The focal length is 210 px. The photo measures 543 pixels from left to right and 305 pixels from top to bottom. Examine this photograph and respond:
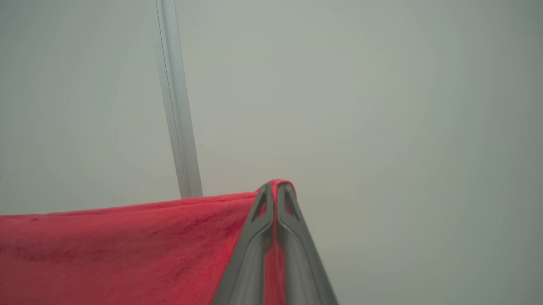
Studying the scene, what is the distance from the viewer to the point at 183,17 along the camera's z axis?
406 millimetres

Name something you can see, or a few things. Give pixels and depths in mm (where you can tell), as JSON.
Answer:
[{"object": "red cloth", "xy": [127, 245]}, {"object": "similar rail", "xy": [176, 106], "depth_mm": 457}]

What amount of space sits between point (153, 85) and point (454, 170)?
0.62 metres

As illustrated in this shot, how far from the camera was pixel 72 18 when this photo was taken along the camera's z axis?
17.96 inches

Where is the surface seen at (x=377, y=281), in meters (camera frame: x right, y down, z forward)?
(0.225, 0.236, 0.439)

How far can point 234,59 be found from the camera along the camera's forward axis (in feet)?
1.33

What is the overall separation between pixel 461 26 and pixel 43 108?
93.2cm

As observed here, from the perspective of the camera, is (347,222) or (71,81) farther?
(71,81)

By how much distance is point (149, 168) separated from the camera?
0.50 m

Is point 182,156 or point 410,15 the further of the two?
point 182,156

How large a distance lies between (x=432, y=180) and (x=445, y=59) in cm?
20.9

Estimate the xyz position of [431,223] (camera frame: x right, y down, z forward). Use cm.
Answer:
(30.7, 10.1, 39.4)

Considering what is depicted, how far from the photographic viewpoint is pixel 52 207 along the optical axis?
0.58 metres

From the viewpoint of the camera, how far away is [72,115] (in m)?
0.51

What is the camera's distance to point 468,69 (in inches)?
13.12

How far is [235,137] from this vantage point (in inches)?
17.20

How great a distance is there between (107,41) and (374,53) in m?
0.56
